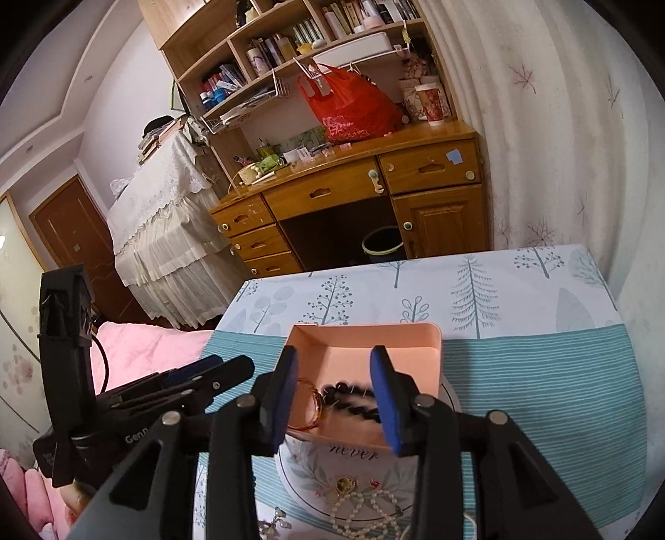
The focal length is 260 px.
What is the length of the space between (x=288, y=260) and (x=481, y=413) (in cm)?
110.7

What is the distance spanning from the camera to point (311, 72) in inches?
29.30

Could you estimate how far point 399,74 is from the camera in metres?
0.861

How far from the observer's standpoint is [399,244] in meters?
1.199

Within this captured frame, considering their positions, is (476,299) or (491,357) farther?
(476,299)

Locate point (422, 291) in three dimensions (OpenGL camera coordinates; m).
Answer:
(0.122, -0.007, -0.333)

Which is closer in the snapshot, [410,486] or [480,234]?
[410,486]

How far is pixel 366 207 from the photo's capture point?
1343 mm

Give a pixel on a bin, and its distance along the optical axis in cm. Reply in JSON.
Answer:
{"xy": [382, 245], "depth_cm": 125.6}

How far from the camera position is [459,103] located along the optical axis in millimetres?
671

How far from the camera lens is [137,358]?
0.763 metres

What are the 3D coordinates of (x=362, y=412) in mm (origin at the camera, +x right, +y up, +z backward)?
(30, -130, -237)

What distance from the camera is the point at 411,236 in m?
0.930

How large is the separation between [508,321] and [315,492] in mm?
281

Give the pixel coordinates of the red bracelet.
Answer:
[318,407]

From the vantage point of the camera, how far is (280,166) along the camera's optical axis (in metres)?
1.120

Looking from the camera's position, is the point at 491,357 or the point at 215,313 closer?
the point at 491,357

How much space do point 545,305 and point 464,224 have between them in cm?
68.3

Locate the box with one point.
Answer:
[366,344]

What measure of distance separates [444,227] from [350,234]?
0.696 metres
